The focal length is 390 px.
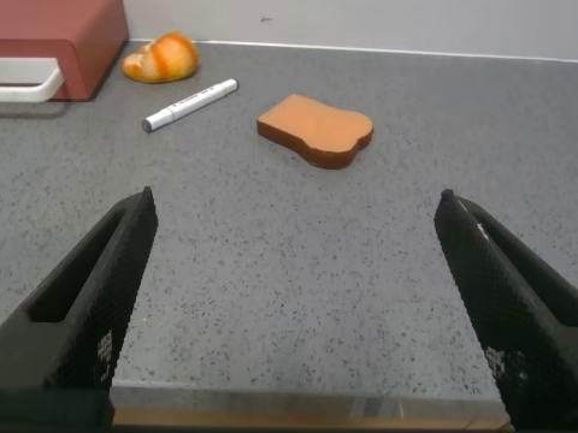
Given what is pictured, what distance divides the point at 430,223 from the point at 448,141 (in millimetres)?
150

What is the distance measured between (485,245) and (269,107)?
1.436 feet

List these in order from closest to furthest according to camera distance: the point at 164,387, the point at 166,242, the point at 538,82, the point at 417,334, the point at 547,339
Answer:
the point at 547,339 → the point at 164,387 → the point at 417,334 → the point at 166,242 → the point at 538,82

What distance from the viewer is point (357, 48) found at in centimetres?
65.3

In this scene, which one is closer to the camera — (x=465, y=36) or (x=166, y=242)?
(x=166, y=242)

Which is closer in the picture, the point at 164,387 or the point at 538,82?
the point at 164,387

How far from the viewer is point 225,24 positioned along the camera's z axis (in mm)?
623

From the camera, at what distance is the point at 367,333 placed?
285 millimetres

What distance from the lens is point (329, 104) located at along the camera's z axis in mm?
519

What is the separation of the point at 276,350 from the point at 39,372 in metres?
0.225

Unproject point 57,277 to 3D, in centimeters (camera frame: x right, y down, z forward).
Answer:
(-4.8, 1.3, 7.8)

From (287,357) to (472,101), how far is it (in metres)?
0.453

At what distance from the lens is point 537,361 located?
75mm

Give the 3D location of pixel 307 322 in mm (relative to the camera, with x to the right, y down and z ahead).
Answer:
(13, 78, 288)

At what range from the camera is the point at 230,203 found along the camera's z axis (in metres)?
0.371

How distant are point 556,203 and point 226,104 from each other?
385mm

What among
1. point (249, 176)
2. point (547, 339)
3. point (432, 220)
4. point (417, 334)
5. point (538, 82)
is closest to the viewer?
point (547, 339)

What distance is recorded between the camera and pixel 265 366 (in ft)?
0.861

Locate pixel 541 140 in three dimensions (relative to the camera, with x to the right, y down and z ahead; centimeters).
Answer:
(30.4, -9.2, 48.9)

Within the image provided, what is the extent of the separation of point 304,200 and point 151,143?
0.620 ft

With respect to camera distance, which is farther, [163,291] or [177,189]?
[177,189]

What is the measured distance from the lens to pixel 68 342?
6.5 centimetres

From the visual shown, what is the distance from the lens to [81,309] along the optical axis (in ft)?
0.233
